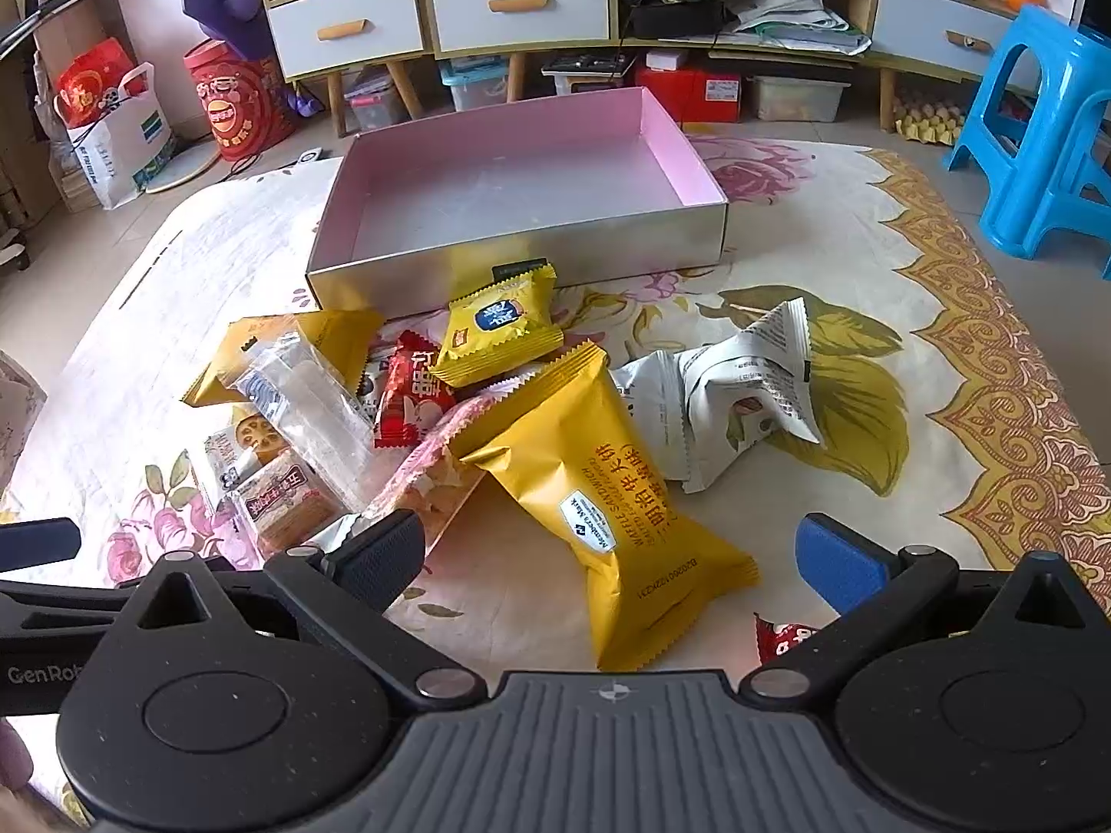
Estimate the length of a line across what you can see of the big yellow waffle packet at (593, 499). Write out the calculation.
True size ≈ 11.5 cm
Edge pixels: (516, 391), (687, 630)
Apparent size = √((687 - 516)² + (630 - 391)²) = 294 px
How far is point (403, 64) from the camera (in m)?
1.066
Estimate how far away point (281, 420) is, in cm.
23.7
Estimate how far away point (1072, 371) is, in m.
0.701
